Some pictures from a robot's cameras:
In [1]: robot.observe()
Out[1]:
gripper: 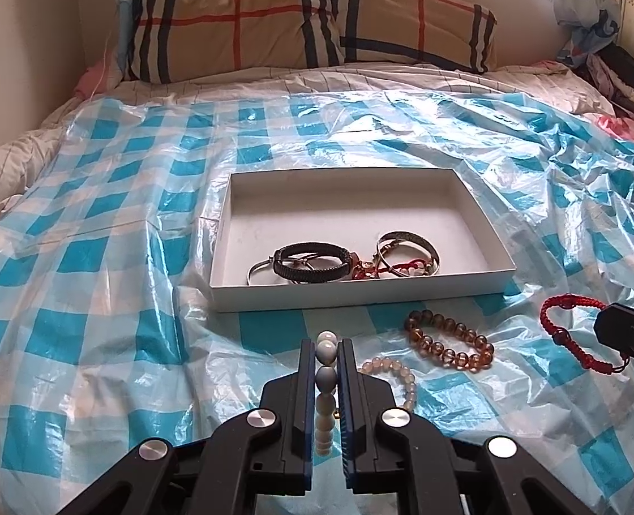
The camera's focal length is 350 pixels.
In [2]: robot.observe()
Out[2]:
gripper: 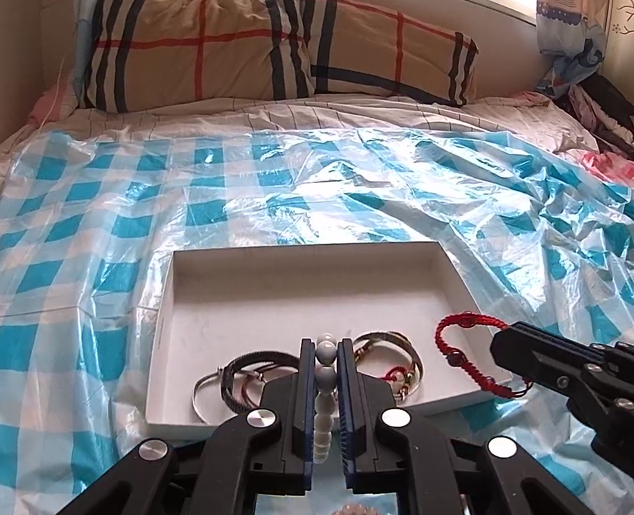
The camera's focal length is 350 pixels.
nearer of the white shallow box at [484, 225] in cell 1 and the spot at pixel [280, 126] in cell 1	white shallow box at [484, 225] in cell 1
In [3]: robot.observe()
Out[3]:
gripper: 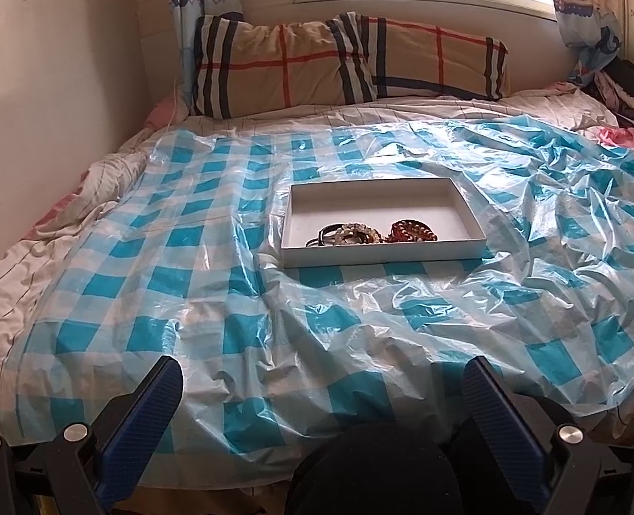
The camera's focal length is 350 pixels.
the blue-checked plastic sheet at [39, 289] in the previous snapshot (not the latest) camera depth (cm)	29.5
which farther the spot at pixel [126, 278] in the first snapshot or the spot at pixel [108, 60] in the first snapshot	spot at pixel [108, 60] in the first snapshot
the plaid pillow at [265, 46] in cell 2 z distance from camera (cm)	78.4
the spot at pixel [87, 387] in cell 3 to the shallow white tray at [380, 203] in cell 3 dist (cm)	52.2
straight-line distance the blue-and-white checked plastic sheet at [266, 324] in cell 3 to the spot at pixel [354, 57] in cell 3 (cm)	105.8
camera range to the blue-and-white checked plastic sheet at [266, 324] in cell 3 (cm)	37.7
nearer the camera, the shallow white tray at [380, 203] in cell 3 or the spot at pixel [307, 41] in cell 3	shallow white tray at [380, 203] in cell 3
